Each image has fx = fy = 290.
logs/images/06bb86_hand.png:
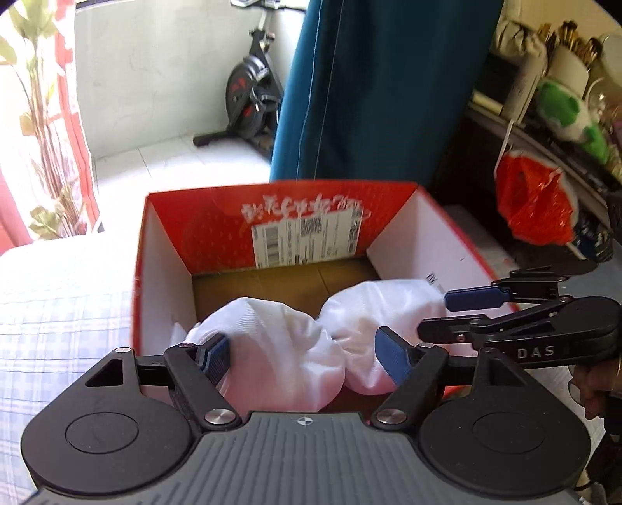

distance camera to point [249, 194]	27.1cm
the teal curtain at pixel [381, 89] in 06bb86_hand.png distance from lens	35.7cm
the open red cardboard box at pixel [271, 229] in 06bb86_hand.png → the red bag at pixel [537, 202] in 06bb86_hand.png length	39.7cm
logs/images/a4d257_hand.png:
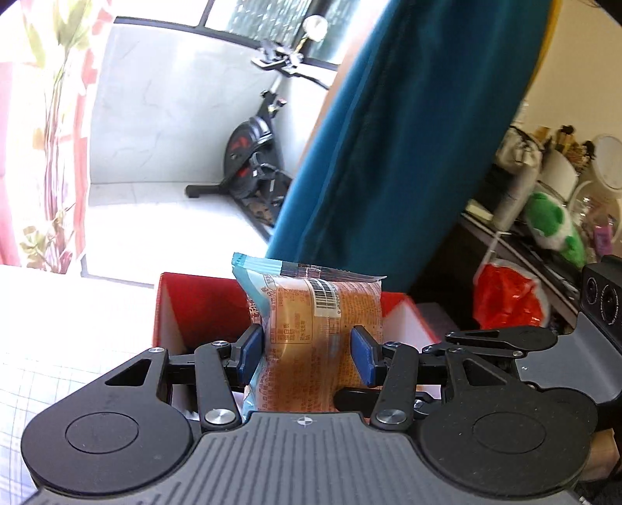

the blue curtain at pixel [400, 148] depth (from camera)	38.6cm
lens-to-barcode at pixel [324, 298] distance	15.5cm
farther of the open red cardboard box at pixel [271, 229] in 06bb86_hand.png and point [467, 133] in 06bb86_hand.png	point [467, 133] in 06bb86_hand.png
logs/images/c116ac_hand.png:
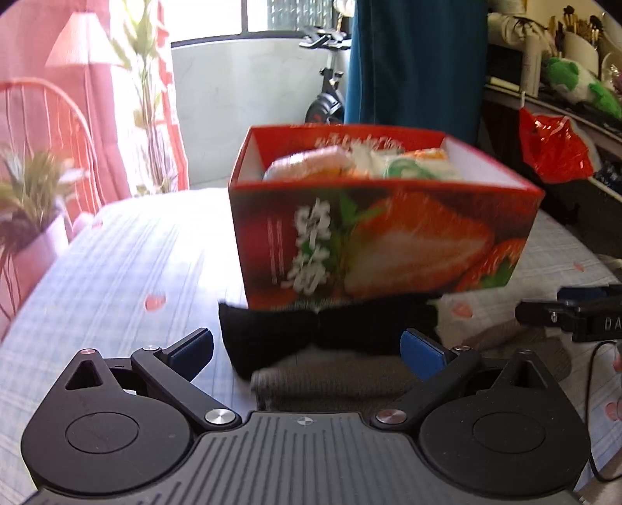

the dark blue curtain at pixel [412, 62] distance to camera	43.3cm
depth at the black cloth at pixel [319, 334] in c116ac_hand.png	22.2cm
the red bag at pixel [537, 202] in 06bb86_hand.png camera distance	33.5cm
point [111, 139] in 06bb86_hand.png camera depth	139.3cm
